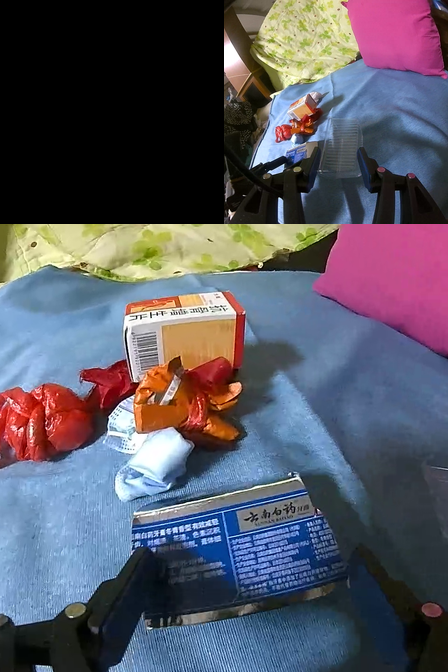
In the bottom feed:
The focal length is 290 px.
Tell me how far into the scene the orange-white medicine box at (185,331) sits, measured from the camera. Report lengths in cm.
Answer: Around 16.8 centimeters
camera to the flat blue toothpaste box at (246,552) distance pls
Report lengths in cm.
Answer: Around 11.8 centimeters
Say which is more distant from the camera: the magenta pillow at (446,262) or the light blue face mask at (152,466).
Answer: The magenta pillow
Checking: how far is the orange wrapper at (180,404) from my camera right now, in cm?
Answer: Around 16.9 centimeters
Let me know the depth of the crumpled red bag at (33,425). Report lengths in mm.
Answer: Around 167 millimeters
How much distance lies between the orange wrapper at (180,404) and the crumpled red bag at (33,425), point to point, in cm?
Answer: Around 11.6 centimeters
